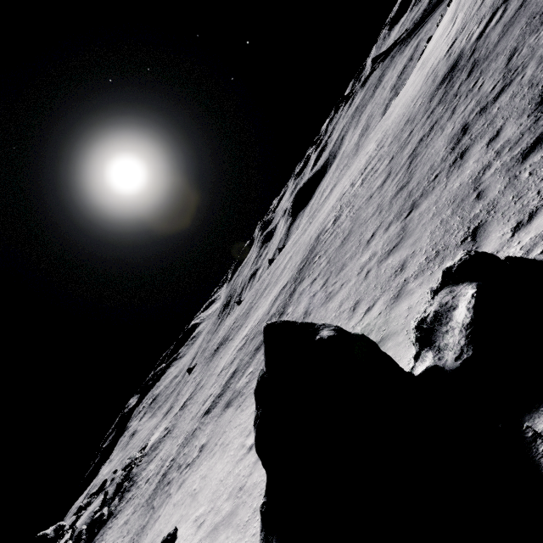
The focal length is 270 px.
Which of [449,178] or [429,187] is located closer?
[449,178]

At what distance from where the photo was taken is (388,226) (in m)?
10.8

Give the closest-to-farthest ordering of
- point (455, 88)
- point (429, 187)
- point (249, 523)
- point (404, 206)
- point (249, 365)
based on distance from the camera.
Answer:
point (249, 523), point (429, 187), point (404, 206), point (455, 88), point (249, 365)

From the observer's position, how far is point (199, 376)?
139ft

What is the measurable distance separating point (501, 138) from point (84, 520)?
48712mm

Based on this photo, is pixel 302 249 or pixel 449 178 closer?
pixel 449 178

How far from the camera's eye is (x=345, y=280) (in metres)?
11.5

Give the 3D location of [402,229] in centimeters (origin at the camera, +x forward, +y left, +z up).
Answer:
(938, -453, 145)

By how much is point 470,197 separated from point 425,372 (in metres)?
5.61

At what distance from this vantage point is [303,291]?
16938 mm

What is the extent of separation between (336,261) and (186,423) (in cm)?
2297

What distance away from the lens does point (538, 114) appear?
6.37 meters

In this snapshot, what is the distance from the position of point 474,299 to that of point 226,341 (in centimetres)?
3715

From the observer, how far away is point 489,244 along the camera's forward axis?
5.41m

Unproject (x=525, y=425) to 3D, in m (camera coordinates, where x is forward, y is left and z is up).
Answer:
(2.50, -2.34, -1.42)

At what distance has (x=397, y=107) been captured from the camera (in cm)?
2353

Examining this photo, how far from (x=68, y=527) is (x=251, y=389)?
41.6 metres

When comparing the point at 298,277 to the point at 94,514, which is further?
the point at 94,514

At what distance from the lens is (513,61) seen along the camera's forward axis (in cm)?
875

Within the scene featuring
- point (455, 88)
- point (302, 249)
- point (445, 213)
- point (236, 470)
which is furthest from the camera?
point (302, 249)

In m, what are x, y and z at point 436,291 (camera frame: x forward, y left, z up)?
(4.45, -2.70, -0.33)

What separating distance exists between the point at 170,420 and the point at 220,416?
95.6 ft

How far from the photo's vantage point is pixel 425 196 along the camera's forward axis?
30.5ft
